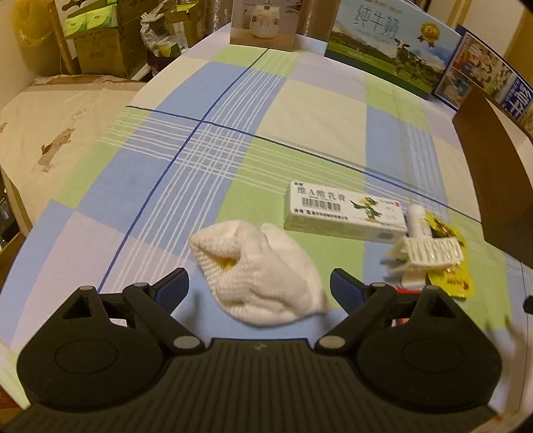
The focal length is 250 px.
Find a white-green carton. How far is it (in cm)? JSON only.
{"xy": [317, 209], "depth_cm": 21.8}
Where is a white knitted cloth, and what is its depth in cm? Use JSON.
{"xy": [262, 277], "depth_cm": 15.1}
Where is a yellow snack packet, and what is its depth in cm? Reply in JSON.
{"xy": [456, 281], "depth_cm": 21.1}
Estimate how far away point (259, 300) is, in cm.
16.1
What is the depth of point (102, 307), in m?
0.07
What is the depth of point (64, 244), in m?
0.19
